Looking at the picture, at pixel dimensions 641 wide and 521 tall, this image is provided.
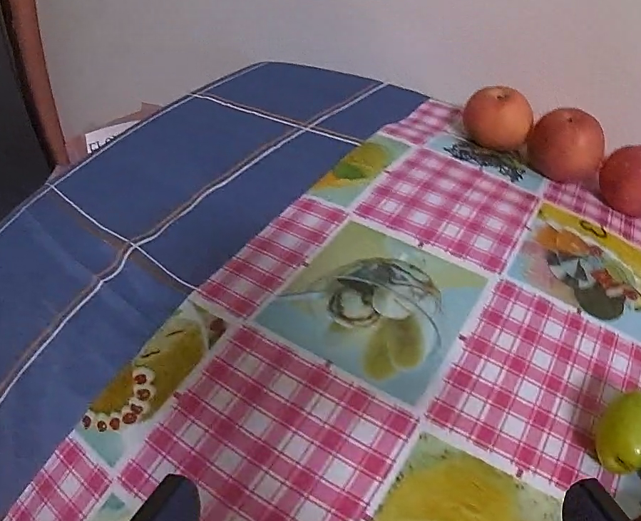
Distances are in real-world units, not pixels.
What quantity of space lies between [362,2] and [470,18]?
14.1 centimetres

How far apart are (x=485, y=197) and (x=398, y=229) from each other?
8.8 centimetres

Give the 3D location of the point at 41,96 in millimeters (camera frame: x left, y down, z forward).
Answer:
(892, -567, 1128)

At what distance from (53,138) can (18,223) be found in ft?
3.656

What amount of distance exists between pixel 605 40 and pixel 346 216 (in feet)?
1.100

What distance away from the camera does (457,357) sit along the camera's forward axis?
244 millimetres

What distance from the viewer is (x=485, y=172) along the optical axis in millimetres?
378

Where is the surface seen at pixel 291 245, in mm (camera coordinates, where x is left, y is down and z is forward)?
(21, -11, 318)

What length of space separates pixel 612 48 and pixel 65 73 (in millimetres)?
1283

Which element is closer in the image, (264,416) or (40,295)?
(264,416)

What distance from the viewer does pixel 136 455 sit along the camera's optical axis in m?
0.209

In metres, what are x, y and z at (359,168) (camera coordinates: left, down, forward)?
(-0.033, -0.082, 0.380)

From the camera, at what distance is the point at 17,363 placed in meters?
0.258

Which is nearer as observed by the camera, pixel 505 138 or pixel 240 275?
pixel 240 275

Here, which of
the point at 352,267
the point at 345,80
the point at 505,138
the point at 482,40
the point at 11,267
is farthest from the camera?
the point at 345,80

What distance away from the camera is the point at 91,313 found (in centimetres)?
28.4

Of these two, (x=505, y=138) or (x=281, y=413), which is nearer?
(x=281, y=413)

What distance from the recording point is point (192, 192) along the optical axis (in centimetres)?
37.6

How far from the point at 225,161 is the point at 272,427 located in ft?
0.898

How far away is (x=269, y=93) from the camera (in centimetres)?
52.5

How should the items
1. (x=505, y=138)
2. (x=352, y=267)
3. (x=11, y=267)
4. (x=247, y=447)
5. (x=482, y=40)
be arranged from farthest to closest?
1. (x=482, y=40)
2. (x=505, y=138)
3. (x=11, y=267)
4. (x=352, y=267)
5. (x=247, y=447)

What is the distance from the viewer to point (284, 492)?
19.3 centimetres

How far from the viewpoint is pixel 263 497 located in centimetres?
19.1
